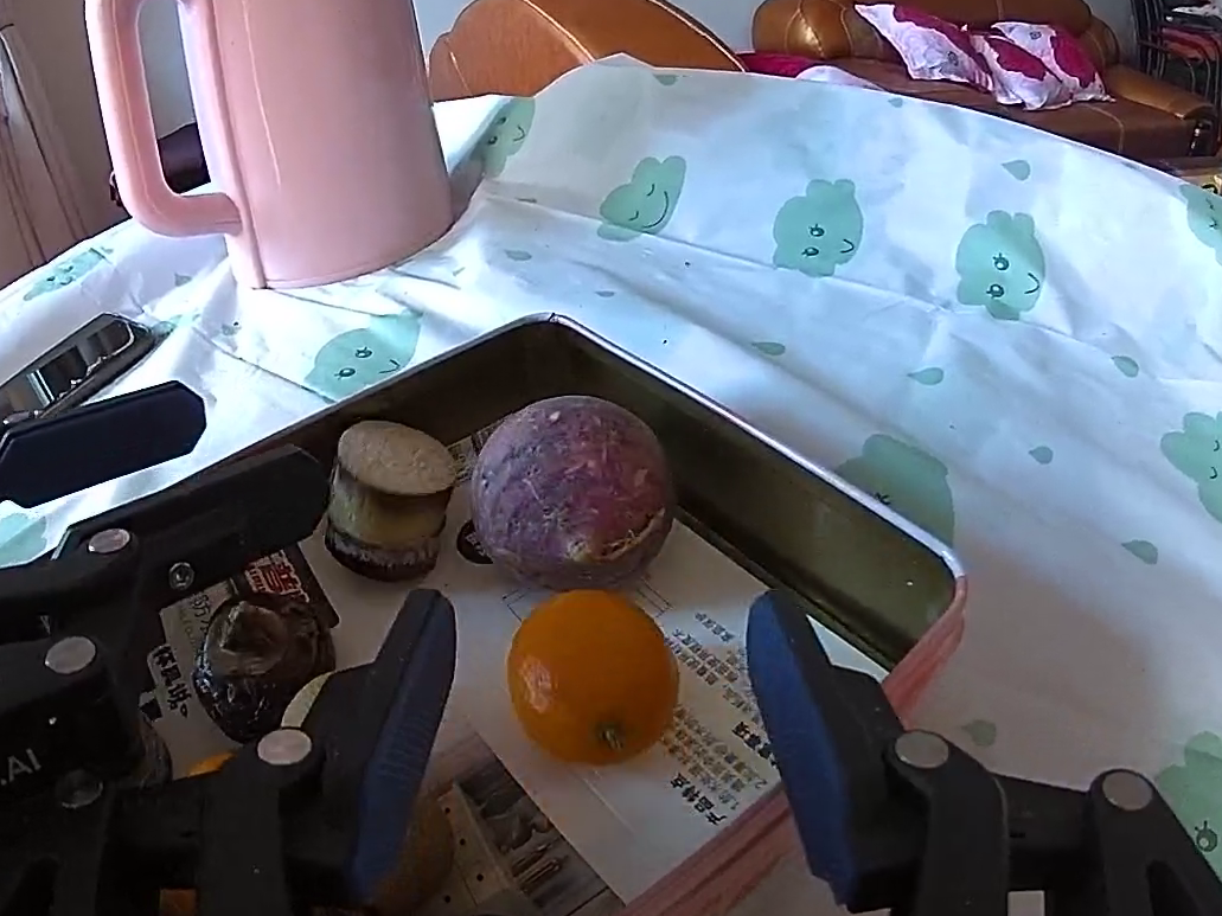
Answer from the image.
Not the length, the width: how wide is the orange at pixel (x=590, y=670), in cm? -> It measures about 3.5 cm.
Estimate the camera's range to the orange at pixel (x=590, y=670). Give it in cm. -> I'd estimate 13.5 cm.
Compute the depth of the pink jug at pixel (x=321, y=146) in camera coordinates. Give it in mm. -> Roughly 332 mm from the viewpoint.
